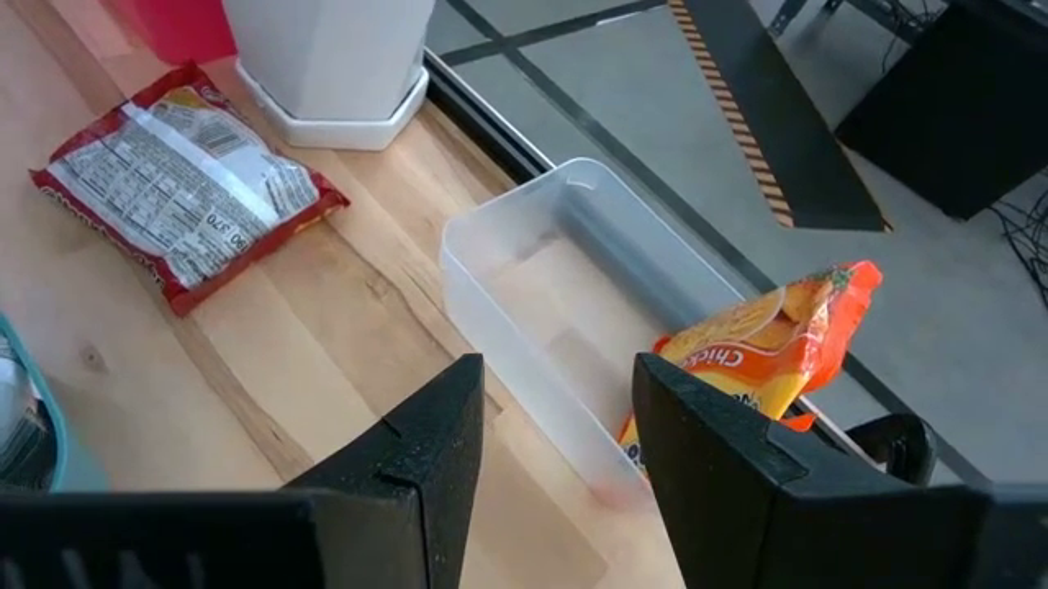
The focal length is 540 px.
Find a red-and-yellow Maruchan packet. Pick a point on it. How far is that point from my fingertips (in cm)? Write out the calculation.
Where the fingertips would meet: at (573, 382), depth ≈ 10.9 cm
Red-and-yellow Maruchan packet: at (169, 177), depth ≈ 28.9 cm
Ahead = object depth - fingertip depth = 28.9 - 10.9 = 18.0 cm
Right of the fingertips ≈ -20.3 cm
Down from the fingertips ≈ -8.0 cm
Straight-line distance = √(ahead² + right² + down²) = √(18.0² + (-20.3)² + (-8.0)²) = 28.3 cm
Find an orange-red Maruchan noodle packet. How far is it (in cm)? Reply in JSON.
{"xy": [765, 349], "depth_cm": 24.6}
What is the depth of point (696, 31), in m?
2.361
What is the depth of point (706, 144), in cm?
192.4
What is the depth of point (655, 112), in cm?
195.6
